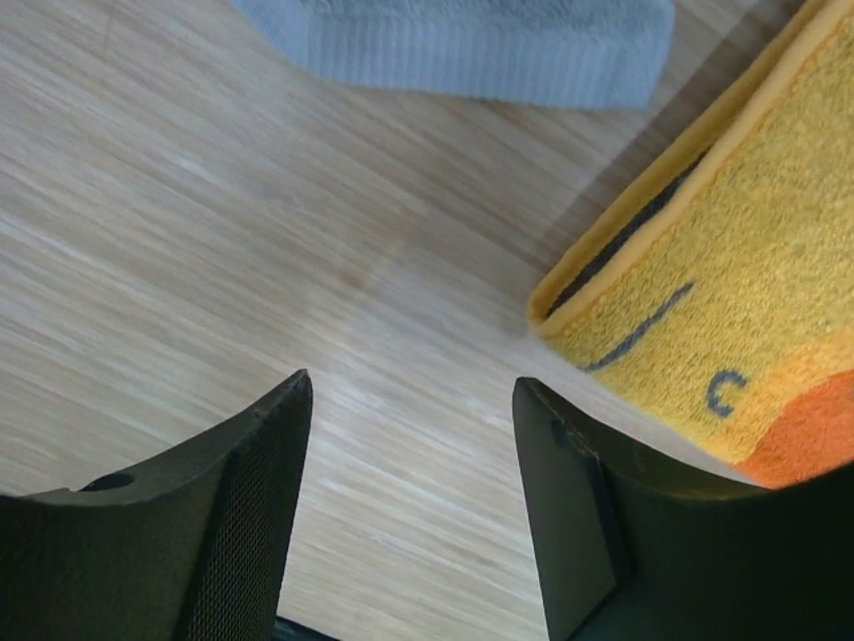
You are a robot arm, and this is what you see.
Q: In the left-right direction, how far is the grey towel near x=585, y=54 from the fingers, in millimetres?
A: right: 38 mm
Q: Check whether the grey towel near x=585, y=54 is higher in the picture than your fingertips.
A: yes
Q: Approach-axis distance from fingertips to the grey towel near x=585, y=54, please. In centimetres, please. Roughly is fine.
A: 4 cm
